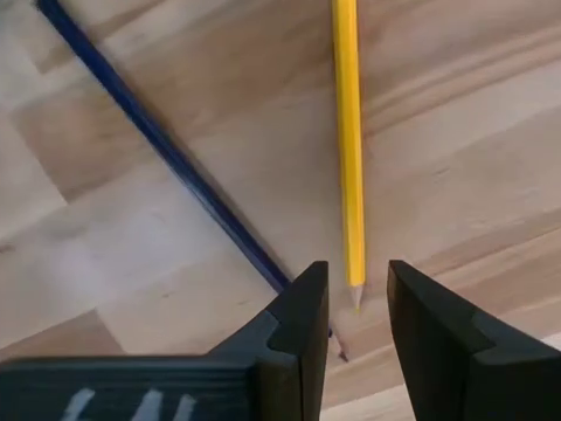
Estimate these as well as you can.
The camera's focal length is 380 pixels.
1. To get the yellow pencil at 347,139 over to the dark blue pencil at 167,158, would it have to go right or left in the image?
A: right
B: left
B: left
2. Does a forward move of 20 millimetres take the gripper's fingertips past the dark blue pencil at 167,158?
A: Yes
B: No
B: No
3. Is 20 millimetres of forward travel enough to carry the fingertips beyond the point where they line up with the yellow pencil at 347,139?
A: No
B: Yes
A: No
